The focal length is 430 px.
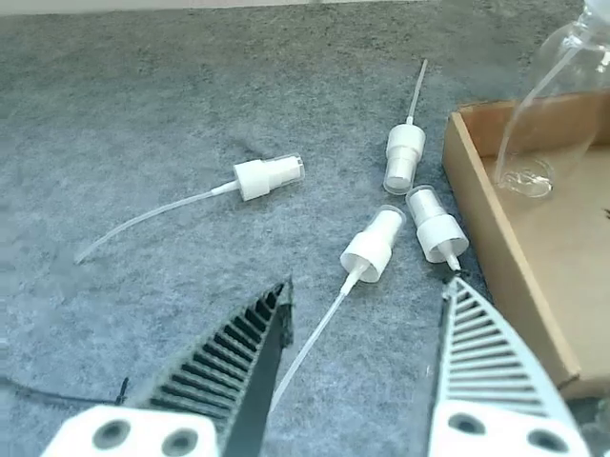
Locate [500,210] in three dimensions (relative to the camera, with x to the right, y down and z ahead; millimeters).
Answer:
(92, -8, 202)

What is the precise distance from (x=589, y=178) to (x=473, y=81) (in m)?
0.109

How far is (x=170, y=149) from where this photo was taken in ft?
0.994

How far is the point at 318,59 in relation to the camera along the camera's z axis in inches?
13.69

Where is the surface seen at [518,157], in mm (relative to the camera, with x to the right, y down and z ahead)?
(129, -42, 260)

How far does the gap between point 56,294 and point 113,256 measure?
3.6 cm

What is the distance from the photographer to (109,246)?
10.21 inches

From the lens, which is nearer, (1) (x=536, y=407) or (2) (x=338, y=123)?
(1) (x=536, y=407)

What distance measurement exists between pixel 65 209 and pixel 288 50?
210mm

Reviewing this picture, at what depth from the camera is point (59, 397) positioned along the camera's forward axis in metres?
0.211

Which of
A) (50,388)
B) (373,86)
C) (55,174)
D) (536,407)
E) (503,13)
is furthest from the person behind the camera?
(503,13)

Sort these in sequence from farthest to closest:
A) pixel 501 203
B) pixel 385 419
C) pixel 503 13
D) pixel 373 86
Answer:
1. pixel 503 13
2. pixel 373 86
3. pixel 501 203
4. pixel 385 419

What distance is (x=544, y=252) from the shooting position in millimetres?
233

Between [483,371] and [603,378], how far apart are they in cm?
10.6

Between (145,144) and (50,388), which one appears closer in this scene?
(50,388)

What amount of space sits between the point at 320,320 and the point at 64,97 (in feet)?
0.916

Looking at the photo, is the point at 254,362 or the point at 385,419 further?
the point at 385,419

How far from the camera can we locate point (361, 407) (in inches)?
7.75

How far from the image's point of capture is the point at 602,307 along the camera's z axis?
0.699 feet

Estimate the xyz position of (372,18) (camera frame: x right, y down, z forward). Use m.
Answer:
(0.059, -0.181, 0.374)

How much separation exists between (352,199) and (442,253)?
67 millimetres

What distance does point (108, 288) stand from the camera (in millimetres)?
243

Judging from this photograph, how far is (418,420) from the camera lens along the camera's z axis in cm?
19.3
